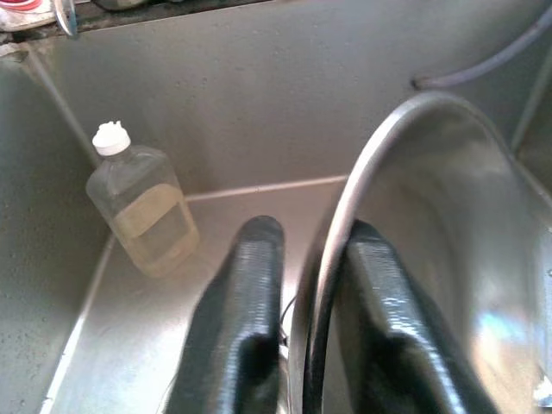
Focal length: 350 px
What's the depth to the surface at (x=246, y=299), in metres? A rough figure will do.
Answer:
It's roughly 0.06 metres from the lens.
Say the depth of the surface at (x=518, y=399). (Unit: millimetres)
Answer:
Somewhere near 160 millimetres.
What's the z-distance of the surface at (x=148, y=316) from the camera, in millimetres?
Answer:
The camera is 334 millimetres from the surface at (x=148, y=316).
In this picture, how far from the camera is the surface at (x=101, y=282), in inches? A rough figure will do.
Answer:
I'd estimate 14 inches.
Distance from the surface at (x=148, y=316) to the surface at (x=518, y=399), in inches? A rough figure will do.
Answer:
About 12 inches.
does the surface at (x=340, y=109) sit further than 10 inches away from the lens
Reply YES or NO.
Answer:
YES
